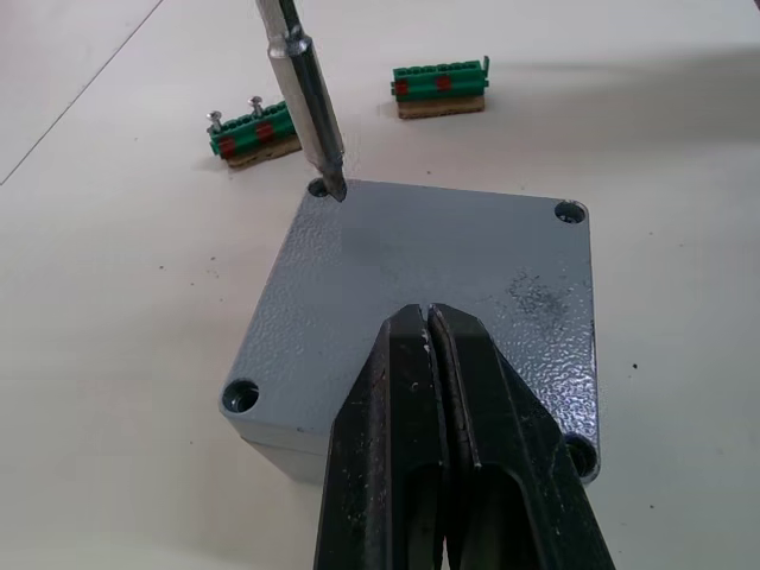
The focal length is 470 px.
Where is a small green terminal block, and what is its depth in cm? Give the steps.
Position in the image: (420, 89)
Opposite edges: (394, 95), (489, 82)
Span in the image = √((489 − 394)² + (95 − 82)²) = 96 px
Physical span ≈ 4.8 cm
Depth = focal length × physical span ÷ span in the image = 470 × 4.8 ÷ 96 = 23.5 cm
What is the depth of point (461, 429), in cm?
6.2
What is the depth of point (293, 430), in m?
0.09
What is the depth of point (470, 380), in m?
0.07
